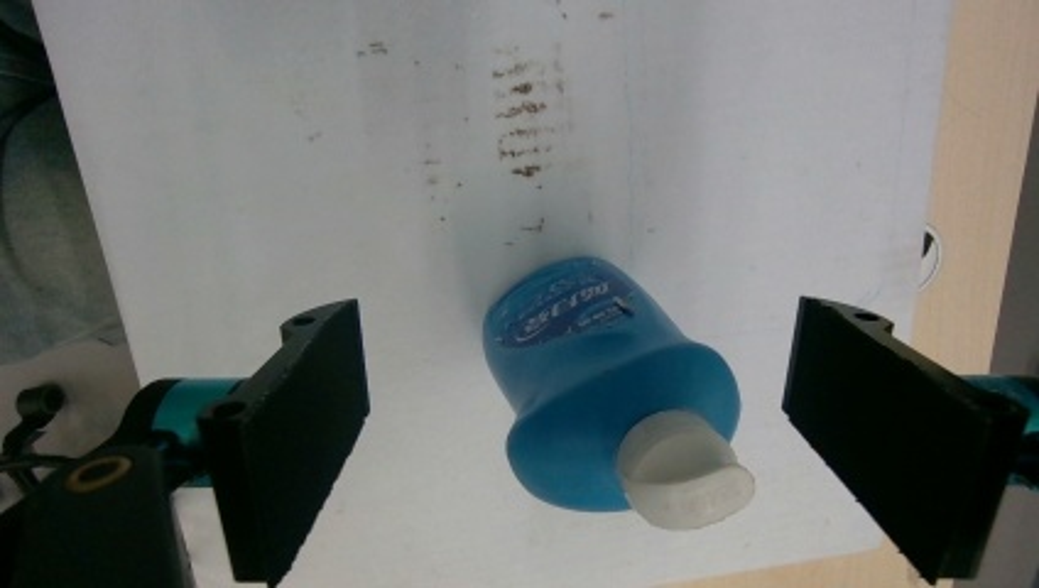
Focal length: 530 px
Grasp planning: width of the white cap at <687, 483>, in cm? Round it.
3 centimeters

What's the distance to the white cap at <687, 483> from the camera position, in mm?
140 millimeters

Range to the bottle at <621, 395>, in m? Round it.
0.17 meters

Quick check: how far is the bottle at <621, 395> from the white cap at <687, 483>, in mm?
35 millimeters

